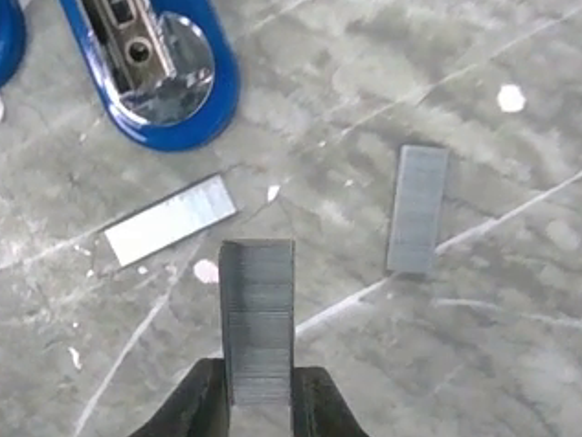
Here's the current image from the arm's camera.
<question>distance the spot at pixel (382, 204) and the spot at pixel (39, 136)
I need it in inches. Round it.</question>
<answer>4</answer>
<question>Work out how far the spot at pixel (188, 428) is from the camera's viewpoint. I need it in inches. Round it.</question>
<answer>4</answer>
<question>Say the depth of the spot at pixel (382, 204). I need it in inches. Round it.</question>
<answer>9</answer>
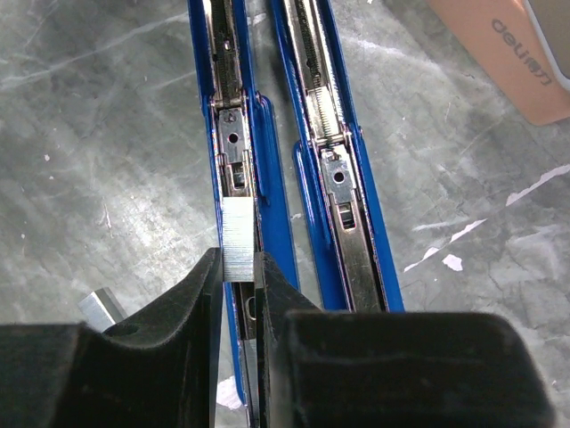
<question>distance the spot at pixel (232, 344) and the spot at pixel (408, 18)
I need it in inches. Round it.</question>
<answer>7</answer>
<question>Work out how far the spot at pixel (413, 218) is from the camera's viewpoint. I need it in inches. Round it.</question>
<answer>7</answer>
<question>Say the depth of the spot at pixel (465, 239). I need it in inches. Round it.</question>
<answer>7</answer>
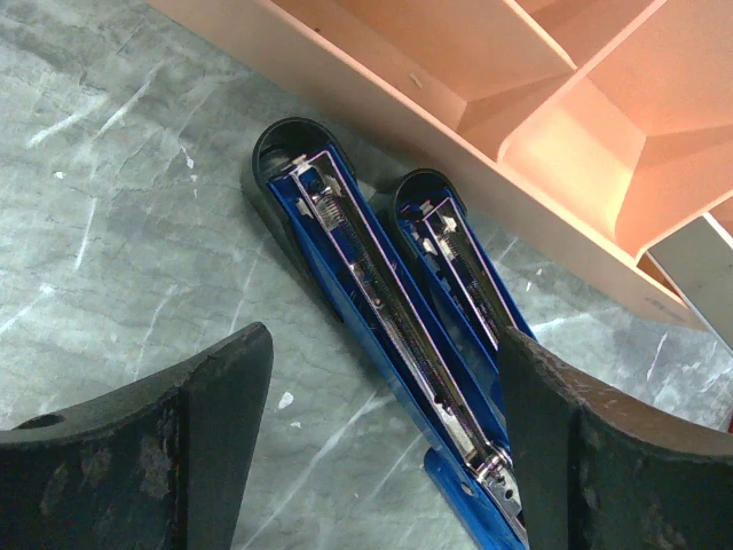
<question>distance the spot at pixel (419, 33) and the spot at pixel (246, 193)
I need it in inches. Round it.</question>
<answer>3</answer>
<question>Work out how far the spot at pixel (115, 154) is from the camera's viewpoint. I need it in inches. Round it.</question>
<answer>6</answer>
<question>Say the depth of the spot at pixel (207, 490). I need it in inches. Round it.</question>
<answer>4</answer>
